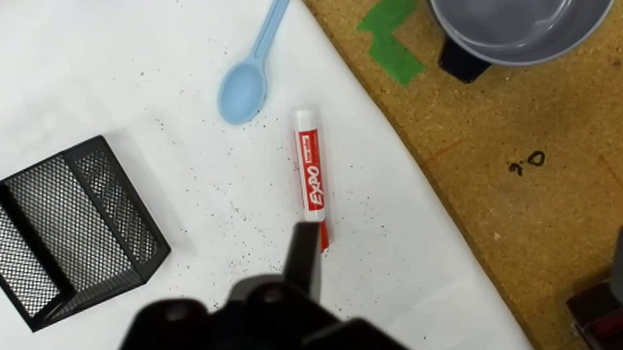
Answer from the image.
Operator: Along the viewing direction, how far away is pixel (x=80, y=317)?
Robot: Pixel (x=80, y=317) sits about 49.3 cm away.
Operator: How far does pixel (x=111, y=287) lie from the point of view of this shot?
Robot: Looks like 44.5 cm.
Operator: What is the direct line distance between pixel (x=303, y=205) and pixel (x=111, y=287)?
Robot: About 16.4 cm, straight-line.
